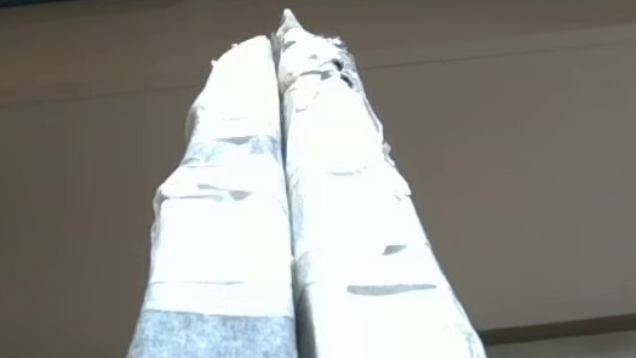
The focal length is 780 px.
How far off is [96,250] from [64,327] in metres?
0.111

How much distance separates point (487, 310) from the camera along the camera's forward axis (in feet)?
2.451

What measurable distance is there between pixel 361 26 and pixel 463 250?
24.2cm

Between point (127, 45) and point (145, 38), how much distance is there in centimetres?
1.3

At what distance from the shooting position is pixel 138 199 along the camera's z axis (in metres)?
0.552

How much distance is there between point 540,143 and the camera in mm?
580

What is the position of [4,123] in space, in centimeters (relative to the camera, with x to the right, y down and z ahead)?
(-20.0, -3.5, 47.5)

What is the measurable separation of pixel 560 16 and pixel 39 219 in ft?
1.254

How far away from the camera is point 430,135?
55.3 cm

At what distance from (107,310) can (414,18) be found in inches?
13.75

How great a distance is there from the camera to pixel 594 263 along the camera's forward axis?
2.347 ft

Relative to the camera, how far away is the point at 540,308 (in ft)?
2.489

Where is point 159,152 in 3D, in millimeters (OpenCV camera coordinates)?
(-108, -18, 518)

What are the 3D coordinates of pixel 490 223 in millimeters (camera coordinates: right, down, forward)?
(133, 34, 643)

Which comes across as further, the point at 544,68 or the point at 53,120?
the point at 544,68

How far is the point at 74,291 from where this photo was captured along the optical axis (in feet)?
2.046

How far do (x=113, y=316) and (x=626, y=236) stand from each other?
1.423 ft

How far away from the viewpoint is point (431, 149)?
1.853ft

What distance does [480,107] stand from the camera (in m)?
0.541
